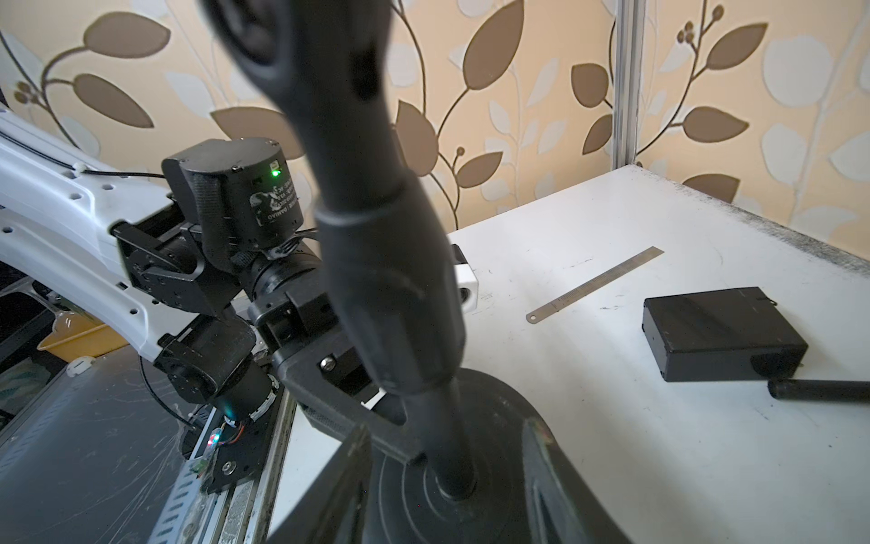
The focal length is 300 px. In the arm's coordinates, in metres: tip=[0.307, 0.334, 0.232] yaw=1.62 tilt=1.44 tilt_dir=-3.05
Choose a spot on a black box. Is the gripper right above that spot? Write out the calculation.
Black box: at (717, 335)
Spot straight below the gripper: (443, 440)
Gap right in the picture ≈ 0.212 m
Gap up in the picture ≈ 0.150 m
Picture right, in the arm's axes = (cos(yaw), sin(yaw)) = (cos(1.62), sin(1.62)) = (-0.049, 0.999)
Picture up, in the arm's axes = (-sin(yaw), cos(yaw)) = (-0.999, -0.049)
Move = gap right · picture right + gap up · picture up = 0.212 · (-0.049, 0.999) + 0.150 · (-0.999, -0.049) = (-0.160, 0.204) m
Goal = tip + move = (0.307, 0.334) + (-0.160, 0.204) = (0.147, 0.538) m
Distance to move = √((-0.160)² + 0.204²) = 0.259 m
Lined up (within 0.02 m)? 0.259 ≥ 0.02, so no
